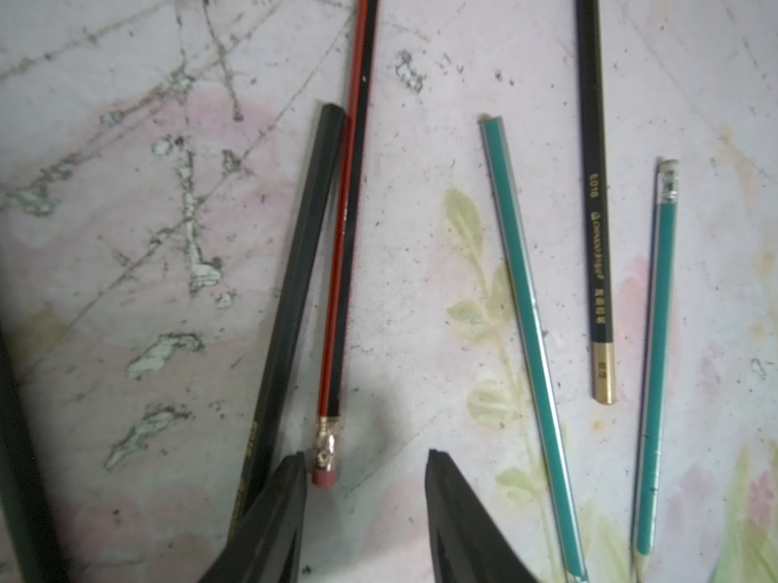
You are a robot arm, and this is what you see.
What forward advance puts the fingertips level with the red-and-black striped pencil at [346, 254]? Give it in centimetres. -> approx. 3.2 centimetres
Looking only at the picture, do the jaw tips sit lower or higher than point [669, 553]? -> higher
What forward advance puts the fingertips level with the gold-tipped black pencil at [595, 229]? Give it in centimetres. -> approx. 7.0 centimetres
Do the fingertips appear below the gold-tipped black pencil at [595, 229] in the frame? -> yes
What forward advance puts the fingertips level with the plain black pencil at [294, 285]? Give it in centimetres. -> approx. 2.2 centimetres
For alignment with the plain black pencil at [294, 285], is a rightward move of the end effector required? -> no
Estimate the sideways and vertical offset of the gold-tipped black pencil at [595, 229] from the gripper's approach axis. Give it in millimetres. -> 95 millimetres right, 46 millimetres up
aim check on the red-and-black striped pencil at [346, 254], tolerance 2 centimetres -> no
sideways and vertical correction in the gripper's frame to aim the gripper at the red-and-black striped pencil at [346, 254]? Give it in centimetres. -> 0.6 centimetres left, 5.1 centimetres up
